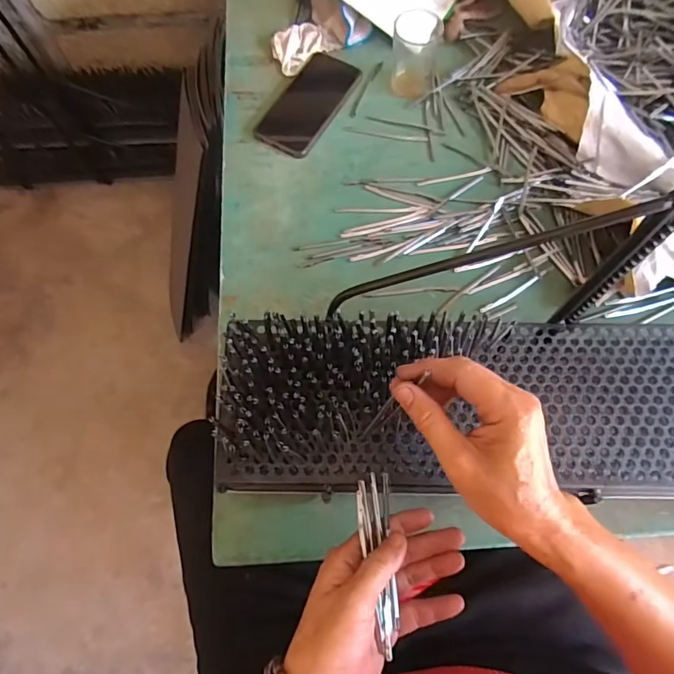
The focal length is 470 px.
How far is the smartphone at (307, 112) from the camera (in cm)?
61.0
